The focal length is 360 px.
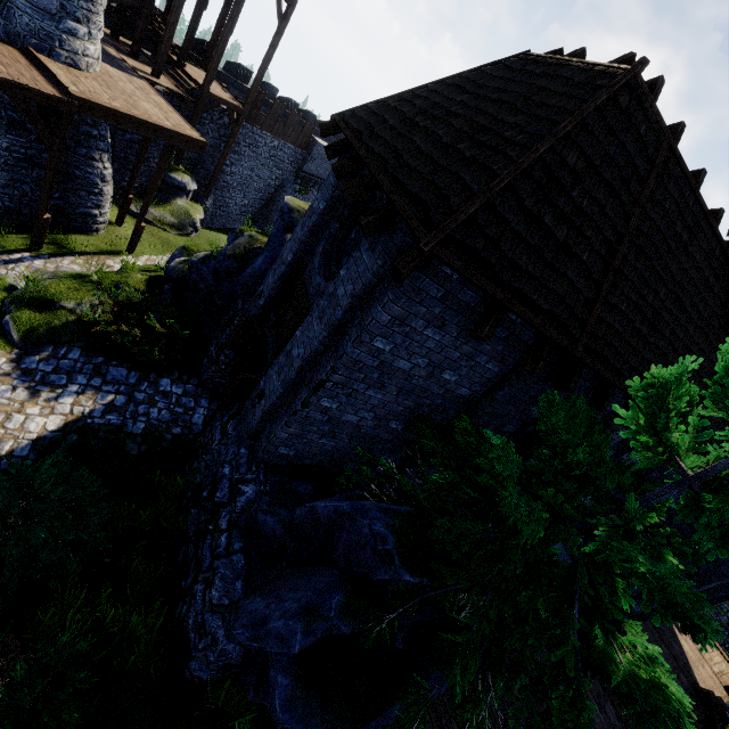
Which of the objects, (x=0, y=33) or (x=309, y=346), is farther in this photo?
(x=0, y=33)

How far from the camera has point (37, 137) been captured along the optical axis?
505 inches

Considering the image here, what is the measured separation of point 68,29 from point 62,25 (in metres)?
0.19

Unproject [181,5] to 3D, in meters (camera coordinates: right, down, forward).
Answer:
(-8.03, -15.79, 16.02)

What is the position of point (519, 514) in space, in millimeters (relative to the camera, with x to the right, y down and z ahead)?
(1623, 1563, 3805)

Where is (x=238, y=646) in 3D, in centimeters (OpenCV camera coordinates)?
(-180, 402, 520)

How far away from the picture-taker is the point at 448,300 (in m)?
5.29

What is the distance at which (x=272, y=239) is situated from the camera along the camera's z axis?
11.4 meters

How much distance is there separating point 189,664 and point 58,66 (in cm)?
1677

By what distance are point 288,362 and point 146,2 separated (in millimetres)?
20683

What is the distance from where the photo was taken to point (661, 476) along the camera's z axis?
11.6m

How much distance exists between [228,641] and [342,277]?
18.7 feet

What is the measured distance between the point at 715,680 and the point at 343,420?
62.4 feet

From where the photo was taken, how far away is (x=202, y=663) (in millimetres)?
5141

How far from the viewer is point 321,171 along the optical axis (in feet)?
108

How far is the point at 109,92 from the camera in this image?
12664 mm

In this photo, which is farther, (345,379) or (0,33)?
(0,33)

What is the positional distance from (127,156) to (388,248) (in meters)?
19.7

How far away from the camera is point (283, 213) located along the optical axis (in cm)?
1152

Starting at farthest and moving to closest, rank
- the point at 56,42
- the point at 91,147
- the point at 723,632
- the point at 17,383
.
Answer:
the point at 723,632, the point at 91,147, the point at 56,42, the point at 17,383

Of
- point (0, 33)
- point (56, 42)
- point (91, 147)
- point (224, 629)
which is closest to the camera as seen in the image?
point (224, 629)

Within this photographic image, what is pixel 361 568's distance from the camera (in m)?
4.57

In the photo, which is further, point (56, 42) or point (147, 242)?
point (147, 242)
